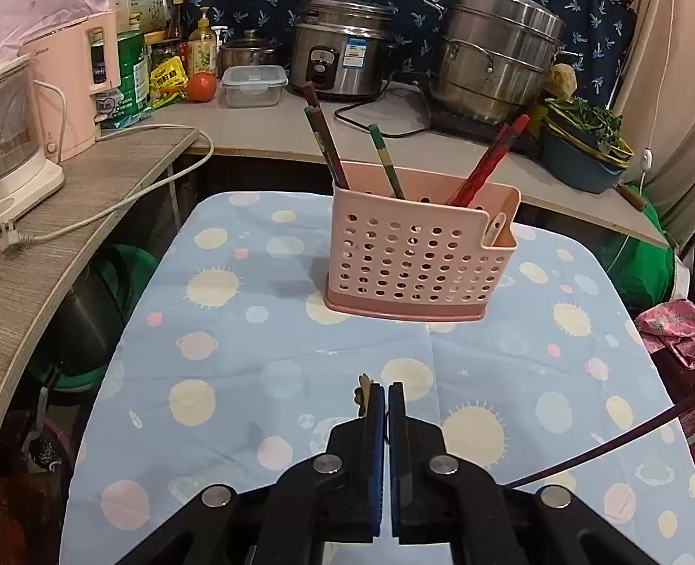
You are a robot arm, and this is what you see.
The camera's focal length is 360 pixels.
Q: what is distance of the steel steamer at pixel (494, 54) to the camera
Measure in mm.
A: 582 millimeters
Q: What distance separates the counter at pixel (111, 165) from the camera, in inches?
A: 17.6 inches
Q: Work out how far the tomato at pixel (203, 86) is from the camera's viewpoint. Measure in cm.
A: 70.5 centimeters
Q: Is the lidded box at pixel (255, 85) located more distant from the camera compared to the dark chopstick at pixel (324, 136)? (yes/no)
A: yes
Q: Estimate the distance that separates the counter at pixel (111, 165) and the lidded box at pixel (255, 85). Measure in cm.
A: 36.4 centimeters
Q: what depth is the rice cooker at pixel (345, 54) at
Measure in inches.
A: 27.4 inches
